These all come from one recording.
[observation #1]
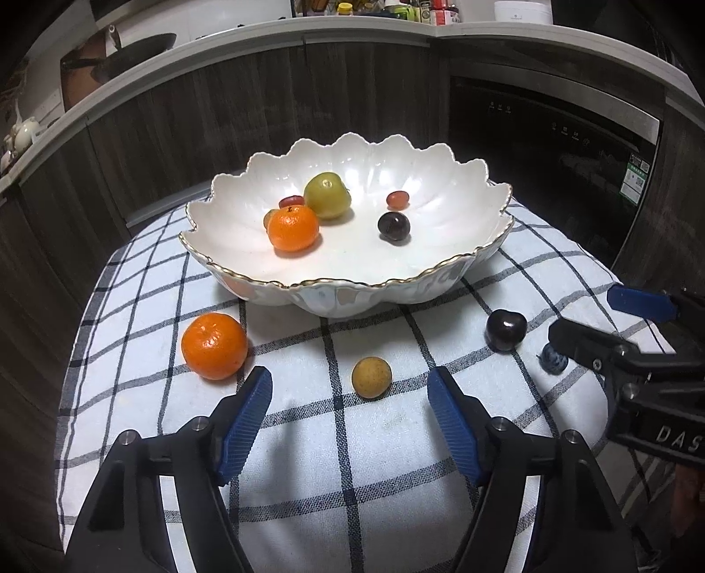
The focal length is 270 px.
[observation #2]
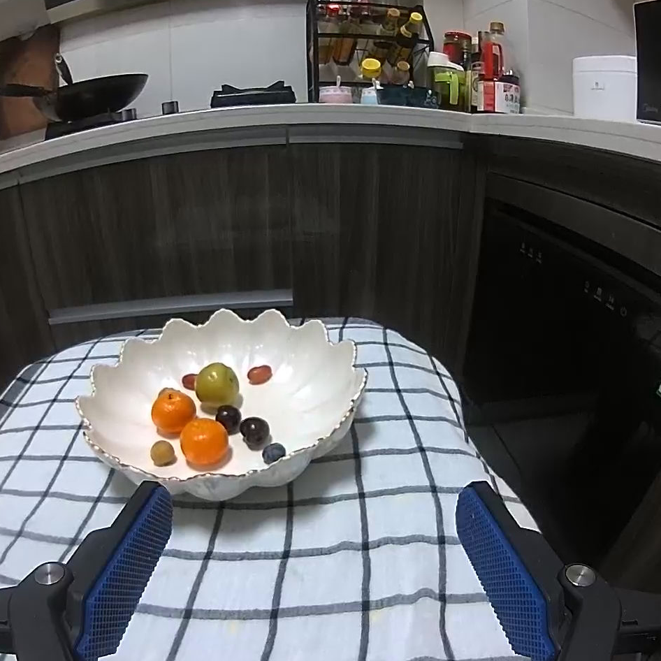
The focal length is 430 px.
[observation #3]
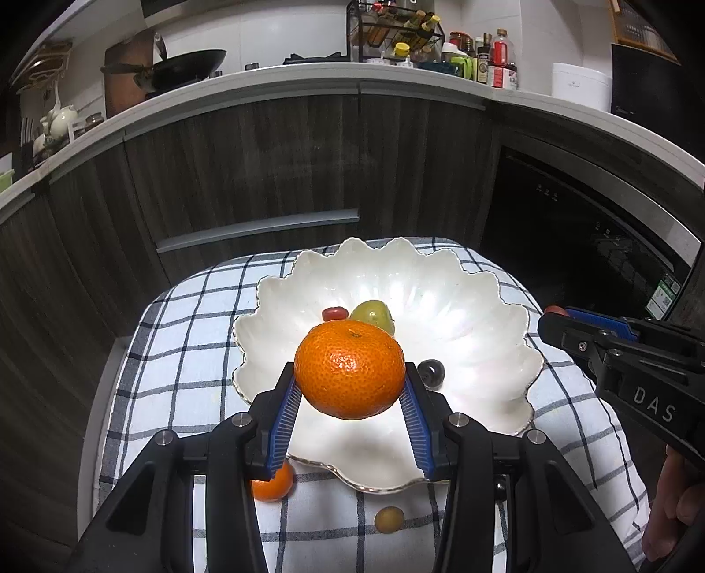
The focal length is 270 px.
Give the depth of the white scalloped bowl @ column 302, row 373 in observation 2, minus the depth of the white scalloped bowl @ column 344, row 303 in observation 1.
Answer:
35.3 centimetres
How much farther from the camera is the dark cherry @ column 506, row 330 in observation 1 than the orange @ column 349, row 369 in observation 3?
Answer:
5.6 centimetres
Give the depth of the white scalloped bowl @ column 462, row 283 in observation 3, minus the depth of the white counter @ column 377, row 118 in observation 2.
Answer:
-41.0 centimetres
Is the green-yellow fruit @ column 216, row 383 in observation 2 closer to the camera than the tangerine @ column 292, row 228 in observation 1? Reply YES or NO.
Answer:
NO
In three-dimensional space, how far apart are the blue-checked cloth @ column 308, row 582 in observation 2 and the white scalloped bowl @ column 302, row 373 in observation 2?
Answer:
~25.3 centimetres
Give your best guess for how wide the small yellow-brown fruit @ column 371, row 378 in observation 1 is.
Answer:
~2.2 centimetres
